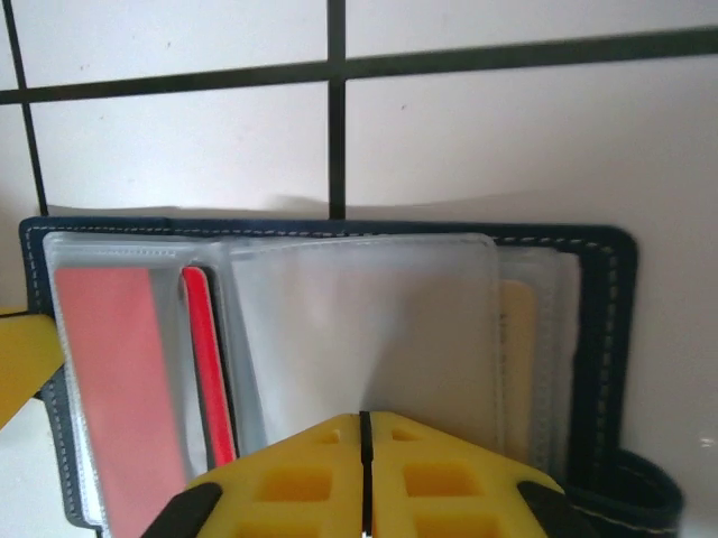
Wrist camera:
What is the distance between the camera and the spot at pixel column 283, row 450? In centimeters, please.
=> around 7.4 cm
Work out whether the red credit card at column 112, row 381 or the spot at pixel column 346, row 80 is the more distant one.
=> the red credit card at column 112, row 381
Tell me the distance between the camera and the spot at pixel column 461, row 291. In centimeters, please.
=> around 8.5 cm
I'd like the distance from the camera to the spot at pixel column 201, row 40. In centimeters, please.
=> around 9.8 cm
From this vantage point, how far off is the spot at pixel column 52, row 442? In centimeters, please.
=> around 16.3 cm
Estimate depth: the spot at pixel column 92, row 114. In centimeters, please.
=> around 11.7 cm
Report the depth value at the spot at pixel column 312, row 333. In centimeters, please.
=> around 9.7 cm
